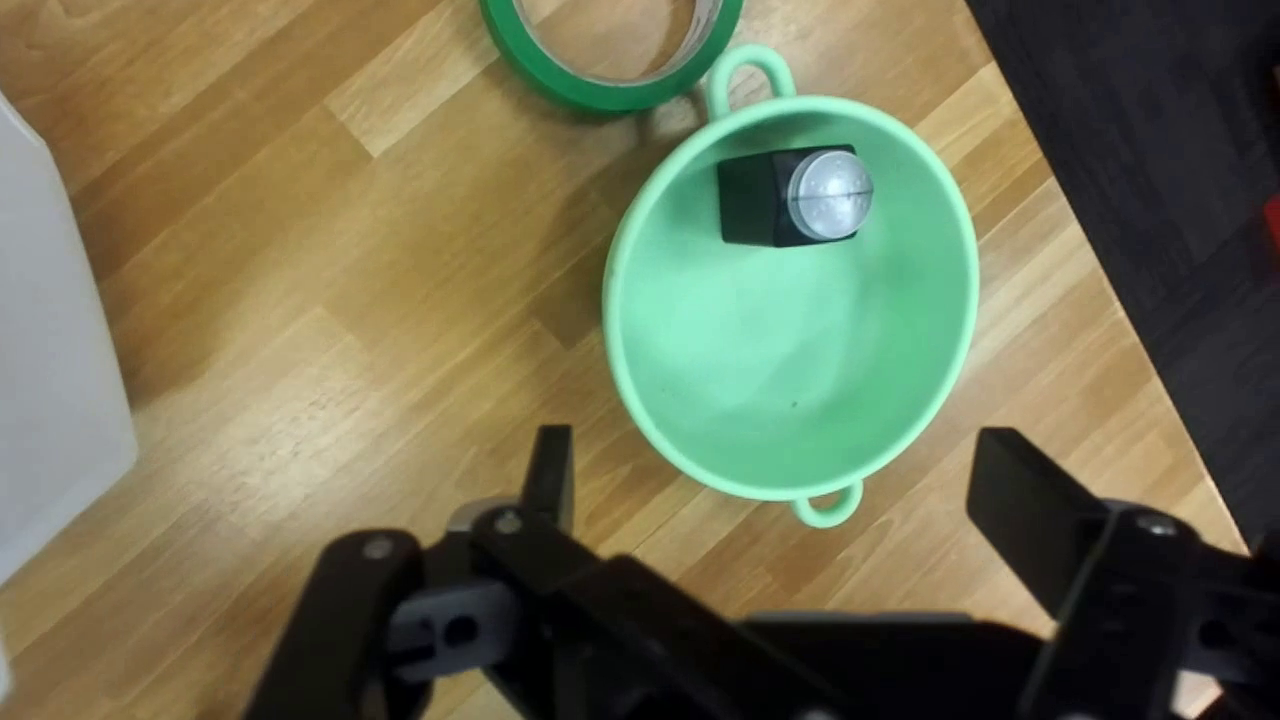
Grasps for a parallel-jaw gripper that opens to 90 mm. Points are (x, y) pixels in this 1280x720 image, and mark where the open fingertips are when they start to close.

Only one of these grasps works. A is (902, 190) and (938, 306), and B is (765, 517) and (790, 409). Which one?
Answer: B

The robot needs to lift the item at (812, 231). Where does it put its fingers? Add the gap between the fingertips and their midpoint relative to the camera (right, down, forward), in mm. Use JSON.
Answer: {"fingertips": [[799, 275], [860, 81]], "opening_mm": 76, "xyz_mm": [73, -71, 283]}

